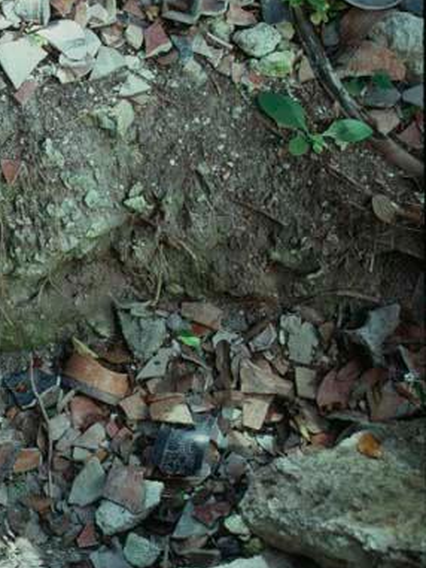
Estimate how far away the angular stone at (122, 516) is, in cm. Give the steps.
Endpoints: (94, 521), (163, 491)
True size ≈ 25.2 cm
Size in pixels = √((163 - 94)² + (521 - 491)²) = 75 px
Focal length ≈ 1050 px
Depth = focal length · true size / size in pixels = 1050 · 25.2 / 75 = 352.8 cm
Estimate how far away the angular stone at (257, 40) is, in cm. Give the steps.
Endpoints: (237, 48), (279, 32)
True size ≈ 16.6 cm
Size in pixels = √((279 - 237)² + (48 - 32)²) = 45 px
Depth = focal length · true size / size in pixels = 1050 · 16.6 / 45 = 387.3 cm
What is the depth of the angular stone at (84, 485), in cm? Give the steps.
Endpoints: (95, 456), (81, 508)
True size ≈ 18.1 cm
Size in pixels = √((95 - 81)² + (508 - 456)²) = 54 px
Depth = focal length · true size / size in pixels = 1050 · 18.1 / 54 = 351.9 cm
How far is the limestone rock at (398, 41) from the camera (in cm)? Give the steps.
Endpoints: (410, 12), (410, 76)
True size ≈ 23.4 cm
Size in pixels = 76 - 12 = 64 px
Depth = focal length · true size / size in pixels = 1050 · 23.4 / 64 = 383.9 cm
